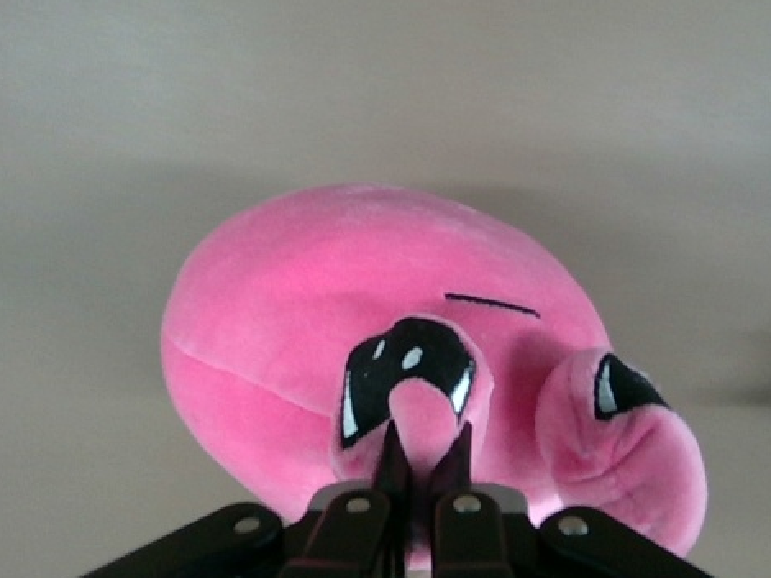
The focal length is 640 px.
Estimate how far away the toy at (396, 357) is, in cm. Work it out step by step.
Actual size ~ 14.9 cm
Edges: (163, 336), (647, 380)
Size in the image = sqrt((647 - 163)**2 + (380 - 336)**2) = 486 px
Distance = focal length * actual size / size in the image = 640 * 14.9 / 486 = 19.6 cm
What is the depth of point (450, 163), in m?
0.45
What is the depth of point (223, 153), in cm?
42.8
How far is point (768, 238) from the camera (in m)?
0.50
